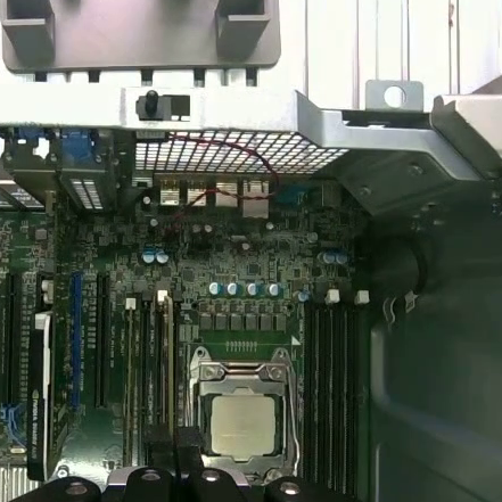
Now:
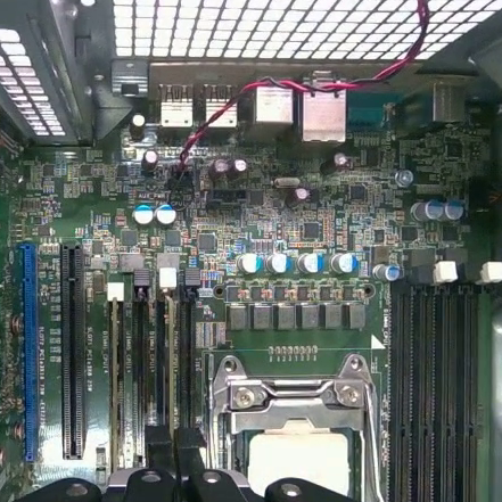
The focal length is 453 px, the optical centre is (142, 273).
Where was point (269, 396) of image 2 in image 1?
[225, 372]
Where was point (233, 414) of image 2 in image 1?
[202, 383]
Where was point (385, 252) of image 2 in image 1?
[300, 283]
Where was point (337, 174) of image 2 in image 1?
[270, 234]
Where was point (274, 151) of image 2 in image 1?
[230, 219]
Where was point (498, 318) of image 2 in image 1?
[373, 327]
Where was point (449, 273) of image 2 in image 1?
[334, 297]
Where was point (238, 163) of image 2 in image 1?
[206, 227]
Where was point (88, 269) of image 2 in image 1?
[113, 289]
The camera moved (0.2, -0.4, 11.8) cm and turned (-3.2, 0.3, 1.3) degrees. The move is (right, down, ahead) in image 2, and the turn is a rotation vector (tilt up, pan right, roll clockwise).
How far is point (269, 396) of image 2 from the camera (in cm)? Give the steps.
Match in image 1: (225, 372)
Lens distortion: small
Without the rotation = (225, 372) rotated by (3.2, -0.3, -1.3) degrees = (224, 344)
Parallax in y = 344 - 396 = -52 px
Pixels from centre = 344 - 273 = 71 px
Depth = (focal length * move down - pixels from centre * move ahead) / parallax = (453 * (-0.4) - 71 * 11.8) / (-52) = (-181.2 - 837.8) / (-52) = -1019 / (-52) = 19.6 cm
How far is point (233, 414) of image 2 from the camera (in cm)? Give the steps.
Match in image 1: (202, 383)
Lens distortion: small
Without the rotation = (202, 383) rotated by (3.2, -0.3, -1.3) degrees = (201, 355)
Parallax in y = 355 - 414 = -59 px
Pixels from centre = 355 - 273 = 82 px
Depth = (focal length * move down - pixels from centre * move ahead) / parallax = (453 * (-0.4) - 82 * 11.8) / (-59) = (-181.2 - 967.6) / (-59) = -1148.8 / (-59) = 19.5 cm
